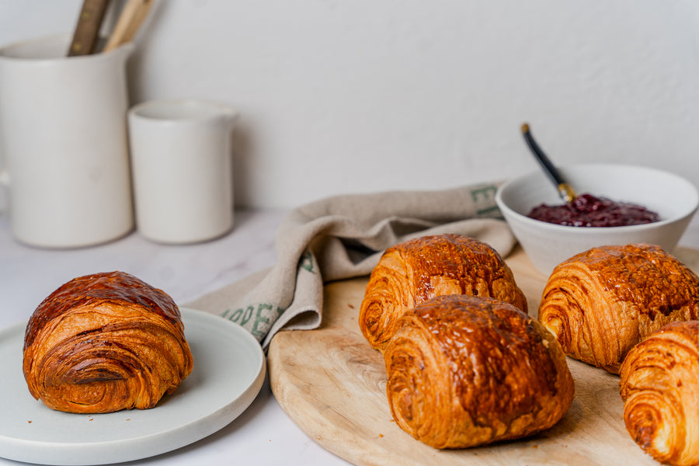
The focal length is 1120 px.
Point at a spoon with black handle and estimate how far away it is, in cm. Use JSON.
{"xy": [548, 166], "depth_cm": 79.1}
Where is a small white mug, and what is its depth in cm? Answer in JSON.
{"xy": [182, 169], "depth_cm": 81.0}
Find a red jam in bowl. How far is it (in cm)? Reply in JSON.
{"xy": [594, 213], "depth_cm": 73.4}
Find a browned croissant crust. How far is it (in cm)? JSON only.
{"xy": [474, 373], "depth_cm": 54.7}
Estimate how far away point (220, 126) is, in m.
0.813
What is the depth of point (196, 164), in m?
0.811
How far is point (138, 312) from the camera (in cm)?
59.4
